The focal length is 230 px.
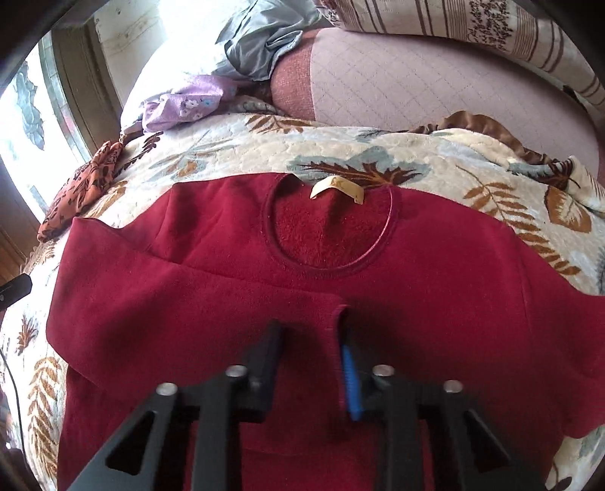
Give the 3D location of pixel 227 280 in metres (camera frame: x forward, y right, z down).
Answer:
(0.147, -0.050, 0.007)

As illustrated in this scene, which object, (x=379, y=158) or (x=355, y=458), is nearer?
(x=355, y=458)

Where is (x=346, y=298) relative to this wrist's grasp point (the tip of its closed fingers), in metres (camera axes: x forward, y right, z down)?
(0.004, 0.024, -0.019)

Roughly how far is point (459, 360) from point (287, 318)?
0.10 m

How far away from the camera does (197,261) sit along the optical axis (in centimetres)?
16.3

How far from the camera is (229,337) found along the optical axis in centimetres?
12.2

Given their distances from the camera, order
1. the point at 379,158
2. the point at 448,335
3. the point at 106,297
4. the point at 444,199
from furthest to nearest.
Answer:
the point at 379,158 → the point at 444,199 → the point at 106,297 → the point at 448,335

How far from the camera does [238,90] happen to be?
1.138 feet

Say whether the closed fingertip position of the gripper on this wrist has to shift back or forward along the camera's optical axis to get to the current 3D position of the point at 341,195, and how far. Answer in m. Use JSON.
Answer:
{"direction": "forward", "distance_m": 0.049}

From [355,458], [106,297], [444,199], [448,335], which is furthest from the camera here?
[444,199]

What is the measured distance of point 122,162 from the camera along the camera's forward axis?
383mm

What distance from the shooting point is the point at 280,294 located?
0.446 feet

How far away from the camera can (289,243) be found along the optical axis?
16.2 centimetres

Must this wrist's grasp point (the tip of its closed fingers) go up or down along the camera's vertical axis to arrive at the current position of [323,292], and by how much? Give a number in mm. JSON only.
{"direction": "up", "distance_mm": 23}

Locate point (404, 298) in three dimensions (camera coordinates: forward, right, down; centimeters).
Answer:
(12.6, 5.8, 1.7)

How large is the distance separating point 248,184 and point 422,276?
166 mm

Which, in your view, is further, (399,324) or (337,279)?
(337,279)

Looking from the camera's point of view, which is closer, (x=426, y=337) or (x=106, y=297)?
(x=426, y=337)

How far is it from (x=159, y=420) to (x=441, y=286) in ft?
0.51

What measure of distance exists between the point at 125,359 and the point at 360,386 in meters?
0.14

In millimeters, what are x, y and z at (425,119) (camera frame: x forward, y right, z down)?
(278, 193, -238)

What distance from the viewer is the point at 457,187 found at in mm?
192

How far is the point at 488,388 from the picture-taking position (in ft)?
0.28

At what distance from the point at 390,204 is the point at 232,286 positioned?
0.428 ft

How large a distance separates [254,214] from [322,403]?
144 millimetres

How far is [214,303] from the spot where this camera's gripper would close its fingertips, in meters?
0.06

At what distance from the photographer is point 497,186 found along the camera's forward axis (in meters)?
0.19
